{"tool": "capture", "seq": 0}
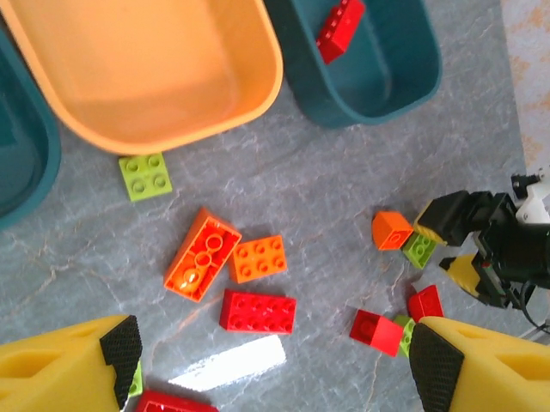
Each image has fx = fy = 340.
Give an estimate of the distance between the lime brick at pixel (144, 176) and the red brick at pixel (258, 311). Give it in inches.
Approx. 5.7 in.
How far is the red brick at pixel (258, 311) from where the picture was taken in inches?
Approx. 11.4 in.
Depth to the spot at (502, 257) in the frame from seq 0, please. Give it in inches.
Approx. 12.1 in.
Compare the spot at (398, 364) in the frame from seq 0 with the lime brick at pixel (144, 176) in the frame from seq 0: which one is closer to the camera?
The lime brick at pixel (144, 176) in the frame from seq 0.
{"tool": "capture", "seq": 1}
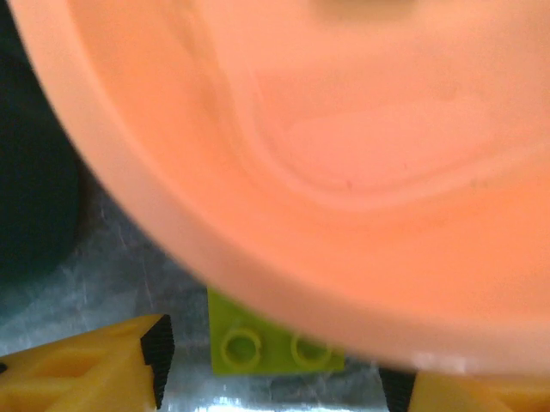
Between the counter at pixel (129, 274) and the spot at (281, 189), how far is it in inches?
Approx. 2.0 in.
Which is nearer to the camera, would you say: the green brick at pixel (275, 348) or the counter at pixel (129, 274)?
The green brick.
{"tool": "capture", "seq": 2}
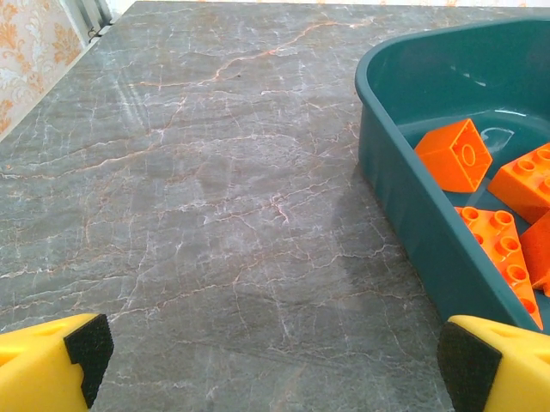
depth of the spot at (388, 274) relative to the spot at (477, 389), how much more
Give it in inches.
Approx. 3.8 in.
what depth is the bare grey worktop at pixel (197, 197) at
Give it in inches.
Approx. 8.4 in.
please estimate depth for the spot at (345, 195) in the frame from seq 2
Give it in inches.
Approx. 8.3 in.
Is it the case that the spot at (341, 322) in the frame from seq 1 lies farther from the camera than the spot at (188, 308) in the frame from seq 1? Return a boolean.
False
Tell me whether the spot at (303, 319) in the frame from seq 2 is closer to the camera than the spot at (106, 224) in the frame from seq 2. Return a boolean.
True
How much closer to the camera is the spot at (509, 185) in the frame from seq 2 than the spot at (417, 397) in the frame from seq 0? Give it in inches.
8.2 in.
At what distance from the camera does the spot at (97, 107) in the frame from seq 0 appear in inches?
Approx. 10.0 in.
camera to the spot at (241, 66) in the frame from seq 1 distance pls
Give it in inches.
Approx. 3.8 in.
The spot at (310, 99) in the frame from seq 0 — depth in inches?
Approx. 12.4 in.
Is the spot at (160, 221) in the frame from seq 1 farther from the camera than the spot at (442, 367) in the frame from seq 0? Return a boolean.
False
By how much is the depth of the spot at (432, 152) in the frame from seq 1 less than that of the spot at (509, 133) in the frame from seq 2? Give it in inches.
5.3 in.
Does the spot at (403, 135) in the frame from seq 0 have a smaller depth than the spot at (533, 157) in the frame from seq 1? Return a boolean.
False
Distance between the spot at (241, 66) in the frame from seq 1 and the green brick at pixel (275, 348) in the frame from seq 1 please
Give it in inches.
Approx. 3.0 in.
